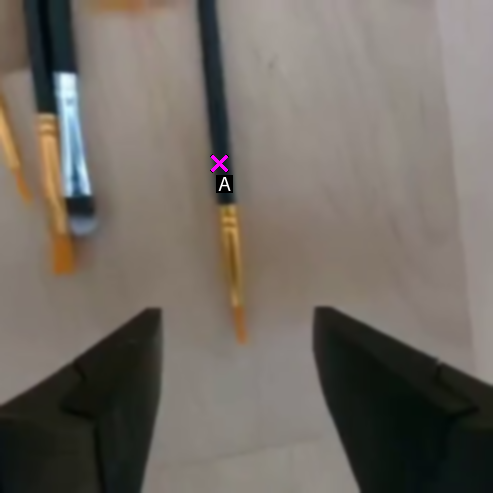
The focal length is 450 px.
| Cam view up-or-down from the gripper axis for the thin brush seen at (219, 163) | up |
